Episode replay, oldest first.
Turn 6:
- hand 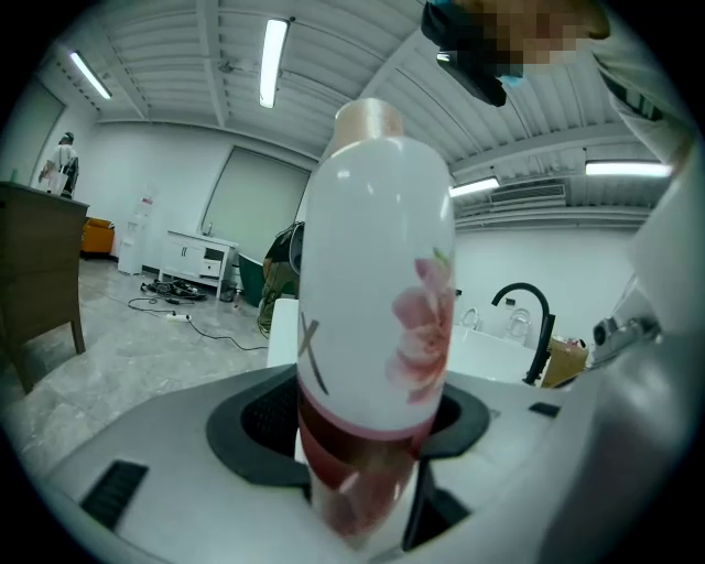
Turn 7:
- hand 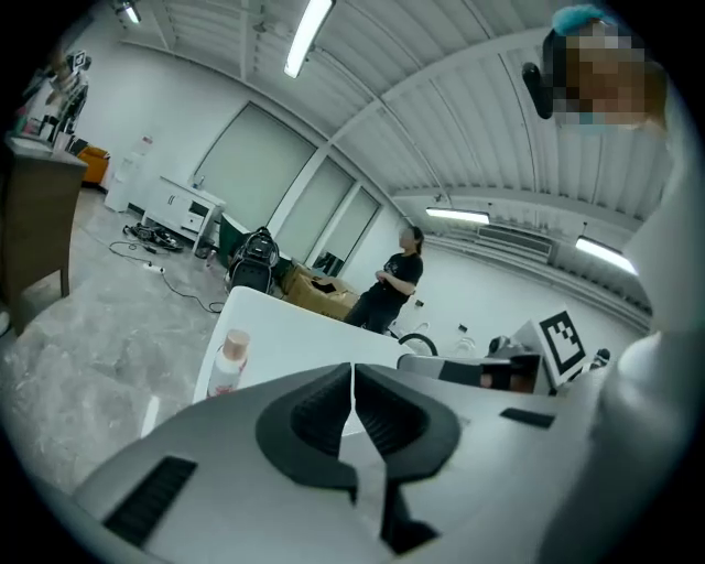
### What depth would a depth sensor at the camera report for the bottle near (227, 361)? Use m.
0.18

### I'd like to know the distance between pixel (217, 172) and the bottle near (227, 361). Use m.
3.55

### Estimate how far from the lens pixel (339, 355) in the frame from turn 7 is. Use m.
0.75

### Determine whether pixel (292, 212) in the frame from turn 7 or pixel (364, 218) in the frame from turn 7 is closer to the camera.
pixel (292, 212) in the frame from turn 7

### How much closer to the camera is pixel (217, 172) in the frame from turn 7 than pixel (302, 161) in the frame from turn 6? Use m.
0.69

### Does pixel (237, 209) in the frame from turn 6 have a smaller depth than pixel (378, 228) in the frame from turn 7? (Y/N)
Y

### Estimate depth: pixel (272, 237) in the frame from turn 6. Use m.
2.90

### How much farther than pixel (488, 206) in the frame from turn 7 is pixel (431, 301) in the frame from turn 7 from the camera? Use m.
1.53

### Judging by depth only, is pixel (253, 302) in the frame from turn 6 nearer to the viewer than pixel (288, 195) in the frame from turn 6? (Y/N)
Y

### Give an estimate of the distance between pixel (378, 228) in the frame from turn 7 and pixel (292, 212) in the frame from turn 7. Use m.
2.02

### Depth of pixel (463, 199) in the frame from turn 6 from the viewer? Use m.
3.02

